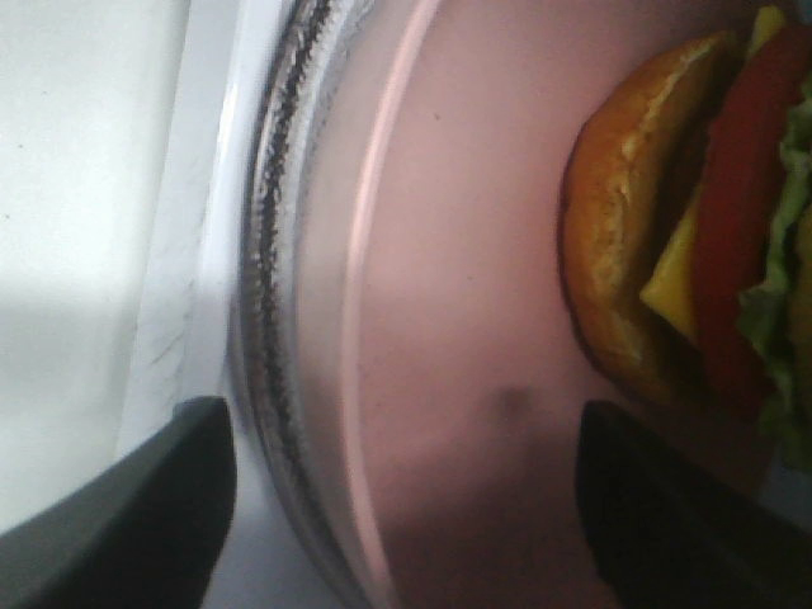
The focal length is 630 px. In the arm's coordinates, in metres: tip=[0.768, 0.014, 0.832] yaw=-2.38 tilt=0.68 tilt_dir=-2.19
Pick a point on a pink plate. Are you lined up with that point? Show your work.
Pink plate: pixel (444, 281)
Where the gripper would land if lowered vertically: (351, 411)
Offset right in the picture ≈ 0.030 m
Offset up in the picture ≈ 0.023 m
Picture right, in the arm's axes = (cos(yaw), sin(yaw)) = (cos(-2.38), sin(-2.38)) = (-0.724, -0.690)
Picture up, in the arm's axes = (-sin(yaw), cos(yaw)) = (0.690, -0.724)
Move = offset right * picture right + offset up * picture up = 0.030 * (-0.724, -0.690) + 0.023 * (0.690, -0.724) = (-0.006, -0.037) m
Goal = tip + move = (0.768, 0.014) + (-0.006, -0.037) = (0.762, -0.023) m
Length of the move = sqrt((-0.006)^2 + (-0.037)^2) = 0.037 m
Lined up (within 0.02 m)? 0.037 >= 0.02, so no
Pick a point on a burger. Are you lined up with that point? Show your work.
Burger: pixel (692, 216)
Where the gripper would land if lowered vertically: (351, 411)
Offset right in the picture ≈ 0.065 m
Offset up in the picture ≈ 0.040 m
Picture right, in the arm's axes = (cos(yaw), sin(yaw)) = (cos(-2.38), sin(-2.38)) = (-0.724, -0.690)
Picture up, in the arm's axes = (-sin(yaw), cos(yaw)) = (0.690, -0.724)
Move = offset right * picture right + offset up * picture up = 0.065 * (-0.724, -0.690) + 0.040 * (0.690, -0.724) = (-0.019, -0.074) m
Goal = tip + move = (0.768, 0.014) + (-0.019, -0.074) = (0.749, -0.060) m
Length of the move = sqrt((-0.019)^2 + (-0.074)^2) = 0.076 m
Lined up (within 0.02 m)? 0.076 >= 0.02, so no
